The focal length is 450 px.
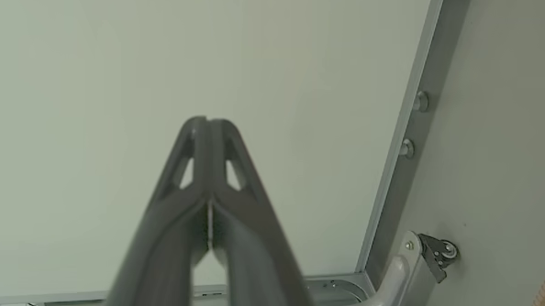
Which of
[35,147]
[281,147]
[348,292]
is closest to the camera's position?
[35,147]

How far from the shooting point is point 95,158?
72.0 cm

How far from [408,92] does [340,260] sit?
0.395 meters

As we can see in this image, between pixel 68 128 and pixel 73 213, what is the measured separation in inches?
6.97

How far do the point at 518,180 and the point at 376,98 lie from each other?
0.228 meters

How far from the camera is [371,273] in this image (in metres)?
1.069

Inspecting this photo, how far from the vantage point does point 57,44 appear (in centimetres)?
59.5

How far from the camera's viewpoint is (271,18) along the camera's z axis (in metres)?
0.656

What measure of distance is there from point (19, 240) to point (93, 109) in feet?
0.995

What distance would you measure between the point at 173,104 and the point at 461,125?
469 millimetres

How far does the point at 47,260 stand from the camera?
80.9 centimetres

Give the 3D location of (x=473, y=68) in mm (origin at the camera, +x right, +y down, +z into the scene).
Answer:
(311, -135, 748)

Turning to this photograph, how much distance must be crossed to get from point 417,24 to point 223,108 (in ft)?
1.068

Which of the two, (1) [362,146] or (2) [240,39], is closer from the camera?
(2) [240,39]

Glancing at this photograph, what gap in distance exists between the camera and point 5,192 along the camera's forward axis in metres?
0.706

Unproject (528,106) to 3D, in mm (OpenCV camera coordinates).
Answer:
(337, -65, 655)

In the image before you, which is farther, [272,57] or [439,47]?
[439,47]

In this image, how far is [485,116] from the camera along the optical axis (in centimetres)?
73.2

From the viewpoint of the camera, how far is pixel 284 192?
85.6 cm

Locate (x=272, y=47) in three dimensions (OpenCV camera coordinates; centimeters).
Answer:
(0.0, -16.1, 68.3)

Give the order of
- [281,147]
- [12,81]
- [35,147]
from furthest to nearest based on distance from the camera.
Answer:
[281,147]
[35,147]
[12,81]

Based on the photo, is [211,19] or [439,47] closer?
[211,19]

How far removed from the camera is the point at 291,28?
674 mm
